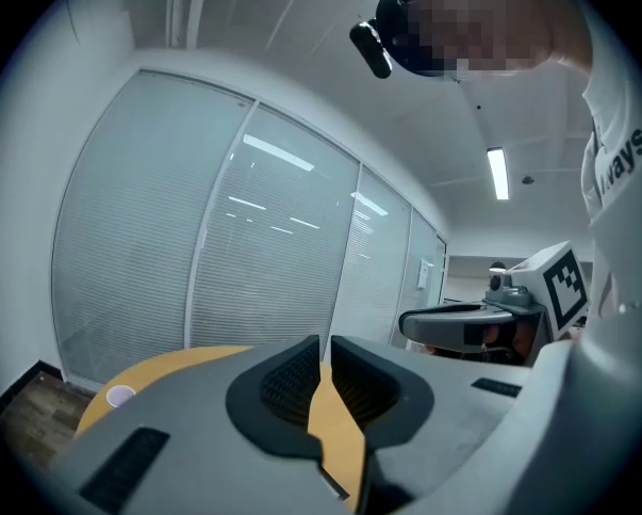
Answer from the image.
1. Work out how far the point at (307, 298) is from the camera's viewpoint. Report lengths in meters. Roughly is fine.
1.26
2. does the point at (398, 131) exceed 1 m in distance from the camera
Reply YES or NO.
YES.
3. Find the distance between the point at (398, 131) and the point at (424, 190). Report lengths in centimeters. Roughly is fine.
109
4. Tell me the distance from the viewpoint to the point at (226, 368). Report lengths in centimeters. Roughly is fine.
6
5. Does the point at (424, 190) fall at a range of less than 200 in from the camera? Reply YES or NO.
YES.
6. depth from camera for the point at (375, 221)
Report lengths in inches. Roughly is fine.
66
